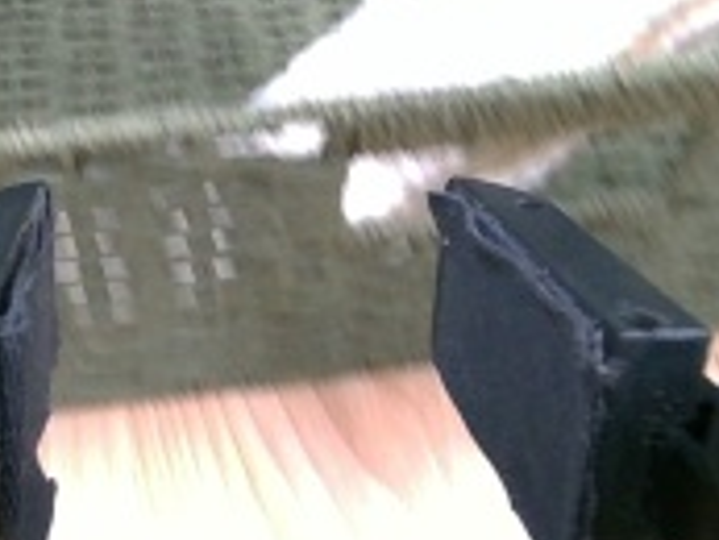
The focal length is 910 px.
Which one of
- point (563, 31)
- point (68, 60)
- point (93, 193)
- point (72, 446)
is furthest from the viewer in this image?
point (68, 60)

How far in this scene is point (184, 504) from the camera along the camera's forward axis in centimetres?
25.6

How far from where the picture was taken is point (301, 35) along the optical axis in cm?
36.1

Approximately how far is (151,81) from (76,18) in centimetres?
4.8

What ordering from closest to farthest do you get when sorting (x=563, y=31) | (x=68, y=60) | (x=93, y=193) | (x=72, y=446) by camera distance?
(x=93, y=193) < (x=563, y=31) < (x=72, y=446) < (x=68, y=60)

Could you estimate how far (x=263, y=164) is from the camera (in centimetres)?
19.8

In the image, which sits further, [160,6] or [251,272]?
[160,6]

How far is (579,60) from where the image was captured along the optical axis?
21.7cm

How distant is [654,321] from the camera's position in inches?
3.02

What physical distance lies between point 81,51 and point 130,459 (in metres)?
0.171

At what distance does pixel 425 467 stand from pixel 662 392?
7.95 inches

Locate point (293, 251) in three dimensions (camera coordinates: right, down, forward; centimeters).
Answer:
(-1.7, -0.5, 22.8)

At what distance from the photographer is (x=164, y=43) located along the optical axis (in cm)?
35.0

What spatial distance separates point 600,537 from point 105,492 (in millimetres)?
199

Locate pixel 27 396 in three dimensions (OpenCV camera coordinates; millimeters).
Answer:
(-29, 11, 77)

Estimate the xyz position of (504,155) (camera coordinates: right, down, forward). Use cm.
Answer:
(3.1, -2.6, 21.2)

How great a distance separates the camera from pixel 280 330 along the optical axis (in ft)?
0.839

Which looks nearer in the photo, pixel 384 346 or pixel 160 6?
pixel 384 346

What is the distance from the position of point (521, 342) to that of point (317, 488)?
18.9 centimetres

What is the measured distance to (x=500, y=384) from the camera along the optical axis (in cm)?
9.0

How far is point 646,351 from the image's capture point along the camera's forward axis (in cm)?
7.5

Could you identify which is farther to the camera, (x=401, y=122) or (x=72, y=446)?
(x=72, y=446)

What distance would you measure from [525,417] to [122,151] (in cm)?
12.1
